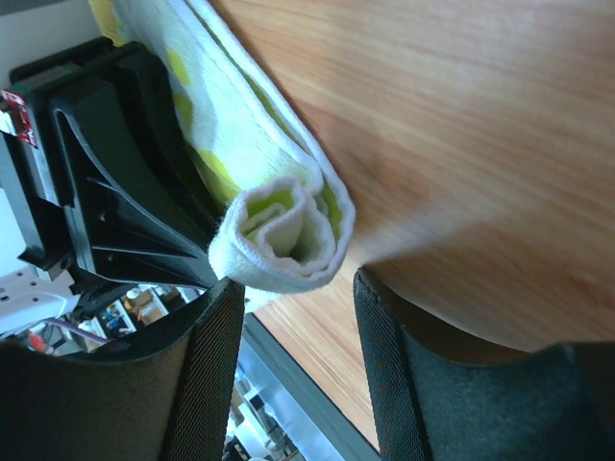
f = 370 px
Input: sideways move needed to align with the towel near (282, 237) in millimetres? Use a full sentence.
Output: The side-to-side move that centers the gripper on the towel is 5 mm to the left.
